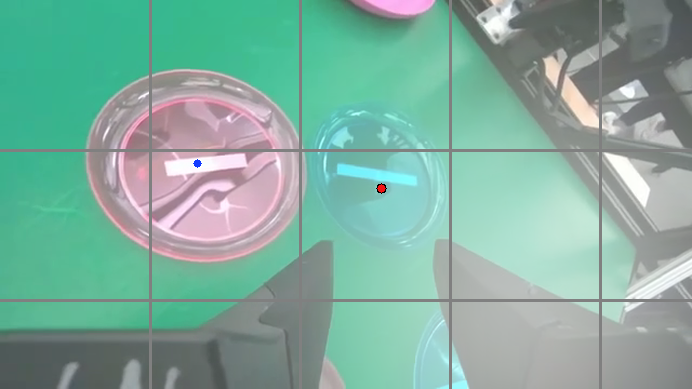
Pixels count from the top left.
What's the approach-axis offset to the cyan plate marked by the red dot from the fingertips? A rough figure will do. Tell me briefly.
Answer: 237 millimeters ahead.
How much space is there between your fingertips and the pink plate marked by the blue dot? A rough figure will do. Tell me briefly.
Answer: roughly 216 millimeters
